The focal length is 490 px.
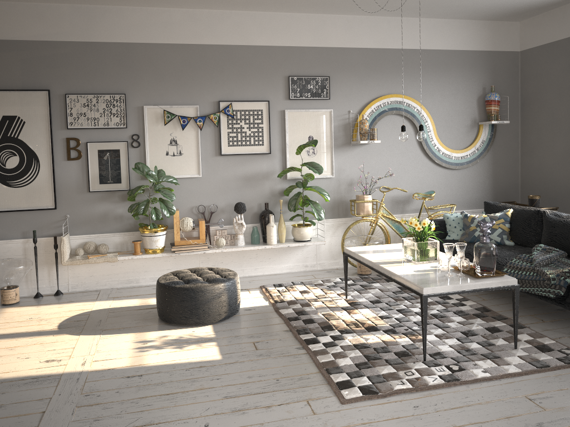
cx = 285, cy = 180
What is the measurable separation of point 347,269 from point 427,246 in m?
0.96

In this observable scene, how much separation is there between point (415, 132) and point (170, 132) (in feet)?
9.71

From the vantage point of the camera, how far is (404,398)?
2.79m

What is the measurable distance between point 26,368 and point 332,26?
454 cm

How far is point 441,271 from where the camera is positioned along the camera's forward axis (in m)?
3.62

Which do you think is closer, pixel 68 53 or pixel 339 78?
pixel 68 53

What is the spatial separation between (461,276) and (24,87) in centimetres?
449

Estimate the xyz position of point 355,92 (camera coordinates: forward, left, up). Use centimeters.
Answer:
(588, -85, 105)

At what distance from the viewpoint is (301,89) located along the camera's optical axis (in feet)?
18.7

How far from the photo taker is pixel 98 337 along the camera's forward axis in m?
3.87

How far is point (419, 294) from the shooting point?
10.6 feet

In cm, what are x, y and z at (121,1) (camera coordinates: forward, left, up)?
(503, 167, 183)

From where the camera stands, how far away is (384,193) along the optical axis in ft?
19.1

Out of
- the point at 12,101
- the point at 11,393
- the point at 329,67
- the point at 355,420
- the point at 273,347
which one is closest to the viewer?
the point at 355,420

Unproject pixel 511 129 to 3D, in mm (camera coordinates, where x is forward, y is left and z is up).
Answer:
(6422, -2951, 661)

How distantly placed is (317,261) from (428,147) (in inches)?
77.7

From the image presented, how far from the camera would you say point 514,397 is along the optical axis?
9.07 ft

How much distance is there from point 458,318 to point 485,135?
3044 millimetres

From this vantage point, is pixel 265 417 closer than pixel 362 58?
Yes

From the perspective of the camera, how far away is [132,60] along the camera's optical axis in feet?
17.2

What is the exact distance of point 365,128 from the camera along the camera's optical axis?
18.9 feet

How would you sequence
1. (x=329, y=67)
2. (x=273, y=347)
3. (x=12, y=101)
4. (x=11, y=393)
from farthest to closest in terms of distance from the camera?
(x=329, y=67)
(x=12, y=101)
(x=273, y=347)
(x=11, y=393)

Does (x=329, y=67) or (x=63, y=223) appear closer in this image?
(x=63, y=223)
